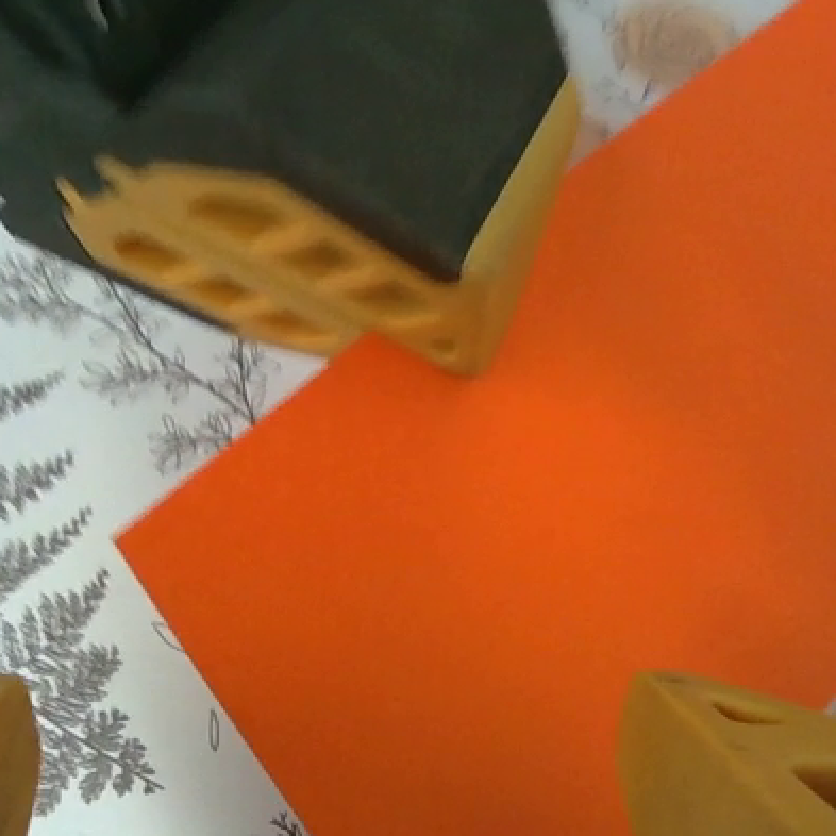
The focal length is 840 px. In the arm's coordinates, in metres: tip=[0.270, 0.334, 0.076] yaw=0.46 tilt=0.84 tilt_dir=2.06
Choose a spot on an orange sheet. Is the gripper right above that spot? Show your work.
Orange sheet: pixel (726, 454)
Spot straight below the gripper: (335, 722)
Error right in the picture ≈ 0.065 m
Error up in the picture ≈ 0.041 m
Picture right, in the arm's axes = (cos(yaw), sin(yaw)) = (cos(0.46), sin(0.46)) = (0.896, 0.444)
Picture up, in the arm's axes = (-sin(yaw), cos(yaw)) = (-0.444, 0.896)
Move = error right × picture right + error up × picture up = 0.065 × (0.896, 0.444) + 0.041 × (-0.444, 0.896) = (0.040, 0.066) m
Target = tip + move = (0.270, 0.334) + (0.040, 0.066) = (0.310, 0.400) m
Length of the move = √(0.040² + 0.066²) = 0.077 m
Lined up (within 0.02 m)? 0.077 ≥ 0.02, so no
